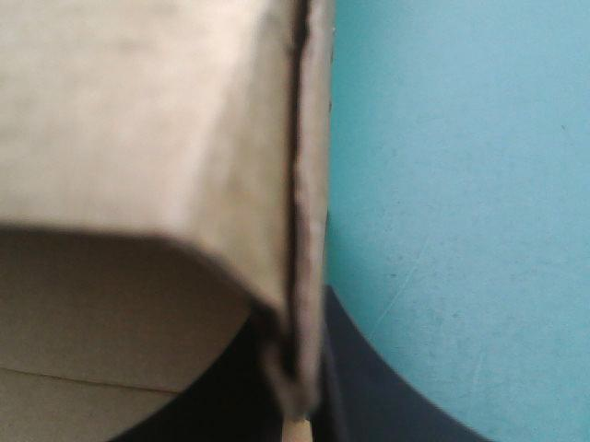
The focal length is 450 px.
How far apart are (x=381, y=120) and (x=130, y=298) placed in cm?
15.9

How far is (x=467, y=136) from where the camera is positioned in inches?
9.32

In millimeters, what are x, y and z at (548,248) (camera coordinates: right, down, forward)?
(114, 22, 205)

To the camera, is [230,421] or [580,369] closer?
[230,421]

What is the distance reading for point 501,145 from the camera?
0.758 ft

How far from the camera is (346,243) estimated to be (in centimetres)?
22.3

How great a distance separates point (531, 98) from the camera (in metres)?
0.240

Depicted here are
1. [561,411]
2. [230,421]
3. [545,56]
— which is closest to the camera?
[230,421]

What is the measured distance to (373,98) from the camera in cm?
26.0

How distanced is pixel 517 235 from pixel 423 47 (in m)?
0.125

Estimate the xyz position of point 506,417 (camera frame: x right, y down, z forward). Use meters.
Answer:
(0.082, 0.085, 0.178)

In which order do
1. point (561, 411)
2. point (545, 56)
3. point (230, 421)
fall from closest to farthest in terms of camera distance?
point (230, 421) < point (561, 411) < point (545, 56)

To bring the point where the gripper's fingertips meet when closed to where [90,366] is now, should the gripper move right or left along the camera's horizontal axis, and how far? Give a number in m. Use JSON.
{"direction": "left", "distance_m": 0.096}

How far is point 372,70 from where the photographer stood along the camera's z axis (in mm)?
270

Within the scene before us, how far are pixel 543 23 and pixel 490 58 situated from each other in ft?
0.124

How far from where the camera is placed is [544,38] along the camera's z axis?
25.6 cm

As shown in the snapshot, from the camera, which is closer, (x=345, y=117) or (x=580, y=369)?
(x=580, y=369)

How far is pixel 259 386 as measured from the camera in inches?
2.99

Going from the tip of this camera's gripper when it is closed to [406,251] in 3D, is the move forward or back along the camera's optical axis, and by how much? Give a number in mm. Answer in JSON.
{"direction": "forward", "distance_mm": 94}

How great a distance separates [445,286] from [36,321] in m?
0.192

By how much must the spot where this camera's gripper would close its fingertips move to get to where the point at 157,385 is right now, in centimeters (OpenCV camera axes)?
(-6.4, 5.3, 8.8)

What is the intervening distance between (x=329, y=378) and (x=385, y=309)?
0.435 ft

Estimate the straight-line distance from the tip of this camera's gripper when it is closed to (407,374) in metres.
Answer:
0.094

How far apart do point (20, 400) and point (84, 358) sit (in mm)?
38

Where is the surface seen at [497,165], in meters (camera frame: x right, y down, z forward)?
(0.101, -0.017, 0.227)

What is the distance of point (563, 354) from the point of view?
185 millimetres
